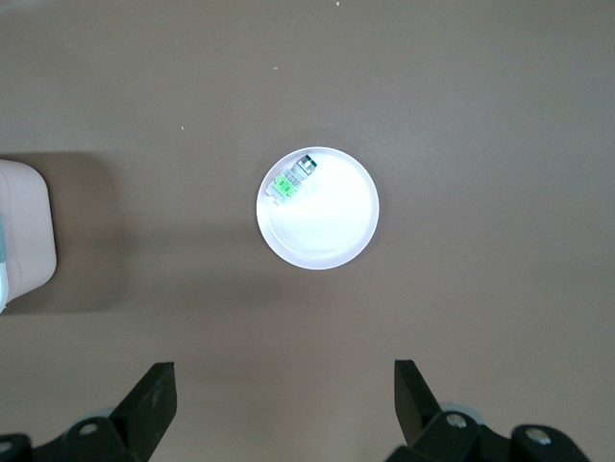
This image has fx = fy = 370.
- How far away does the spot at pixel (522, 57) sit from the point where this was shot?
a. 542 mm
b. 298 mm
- a
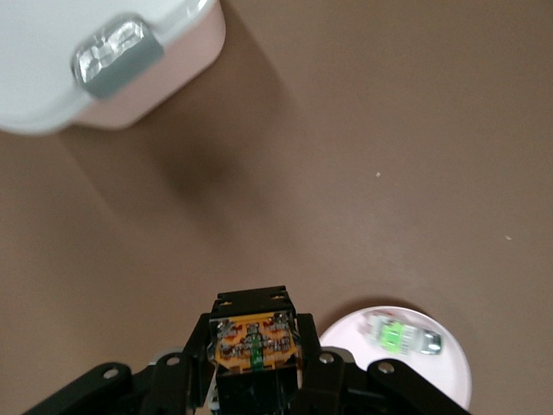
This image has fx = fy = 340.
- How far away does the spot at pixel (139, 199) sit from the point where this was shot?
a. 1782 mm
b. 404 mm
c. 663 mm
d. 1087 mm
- b
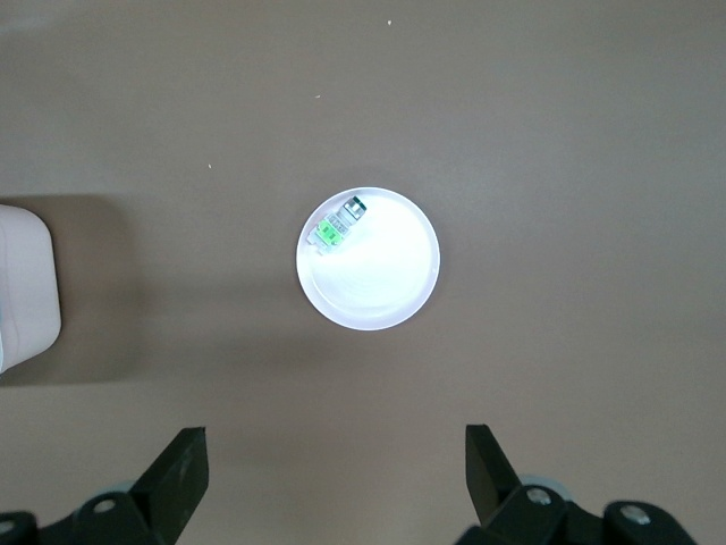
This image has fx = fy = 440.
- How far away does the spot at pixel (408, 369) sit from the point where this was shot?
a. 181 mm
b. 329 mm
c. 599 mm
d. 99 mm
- c
